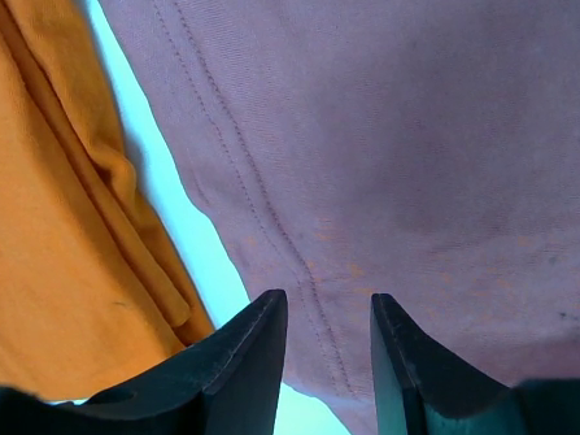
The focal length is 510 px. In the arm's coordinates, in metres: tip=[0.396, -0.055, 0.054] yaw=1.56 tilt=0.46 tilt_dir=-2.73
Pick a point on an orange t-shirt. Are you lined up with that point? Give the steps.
Orange t-shirt: pixel (68, 295)
Spot straight below the gripper: (352, 246)
Offset right in the image ~ -0.103 m
Offset up in the image ~ -0.019 m
Image right, in the arm's axes = (cos(yaw), sin(yaw)) = (cos(1.56), sin(1.56)) = (0.011, 1.000)
Image up, in the arm's axes = (-sin(yaw), cos(yaw)) = (-1.000, 0.011)
Move = offset right * image right + offset up * image up = -0.103 * (0.011, 1.000) + (-0.019) * (-1.000, 0.011) = (0.018, -0.103) m
Target = tip + move = (0.396, -0.055) + (0.018, -0.103) = (0.414, -0.158) m
Length of the move = sqrt(0.018**2 + (-0.103)**2) = 0.105 m
Lined up (within 0.02 m)? 0.105 >= 0.02, so no
